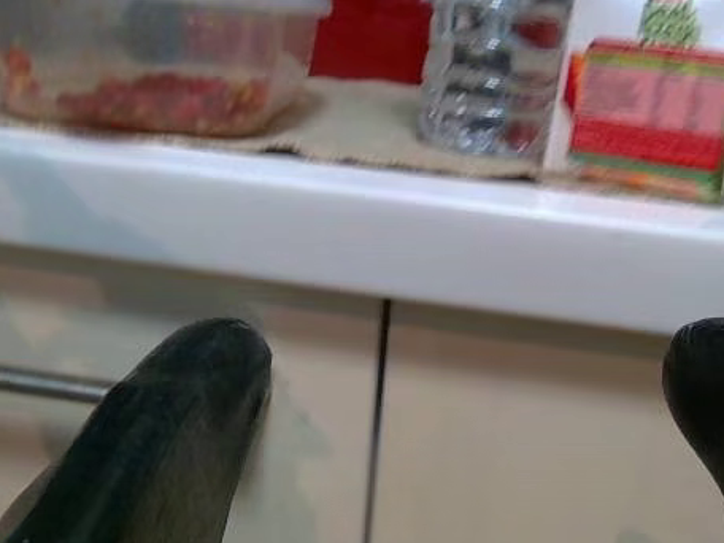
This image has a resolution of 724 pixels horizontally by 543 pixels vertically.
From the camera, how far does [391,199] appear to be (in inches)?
8.13

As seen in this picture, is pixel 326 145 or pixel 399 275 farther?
pixel 326 145

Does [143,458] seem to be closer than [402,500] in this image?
Yes

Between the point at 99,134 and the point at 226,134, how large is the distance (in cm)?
4.5

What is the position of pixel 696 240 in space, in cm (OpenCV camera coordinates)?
(10.3, -1.0, 19.0)

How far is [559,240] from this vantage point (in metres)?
0.196

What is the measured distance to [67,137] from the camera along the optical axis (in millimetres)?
244

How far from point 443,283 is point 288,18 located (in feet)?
0.388

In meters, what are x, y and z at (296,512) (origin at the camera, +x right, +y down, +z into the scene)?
(-0.028, 0.104, 0.276)

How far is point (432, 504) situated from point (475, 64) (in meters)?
0.181

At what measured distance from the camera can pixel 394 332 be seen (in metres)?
0.232

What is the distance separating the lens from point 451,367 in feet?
0.763

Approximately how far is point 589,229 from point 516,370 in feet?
0.199

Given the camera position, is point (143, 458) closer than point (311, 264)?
Yes

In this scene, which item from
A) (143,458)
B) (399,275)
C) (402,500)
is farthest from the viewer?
(402,500)

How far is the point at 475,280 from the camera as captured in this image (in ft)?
0.674

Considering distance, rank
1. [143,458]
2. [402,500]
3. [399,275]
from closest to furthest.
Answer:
[143,458]
[399,275]
[402,500]

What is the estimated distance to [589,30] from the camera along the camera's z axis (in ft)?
0.697

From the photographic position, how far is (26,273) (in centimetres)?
25.3

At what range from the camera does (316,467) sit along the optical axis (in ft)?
0.869

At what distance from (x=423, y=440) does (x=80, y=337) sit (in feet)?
0.463

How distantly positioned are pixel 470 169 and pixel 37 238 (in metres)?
0.158

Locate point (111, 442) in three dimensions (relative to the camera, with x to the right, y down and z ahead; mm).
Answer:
(-25, 17, 65)
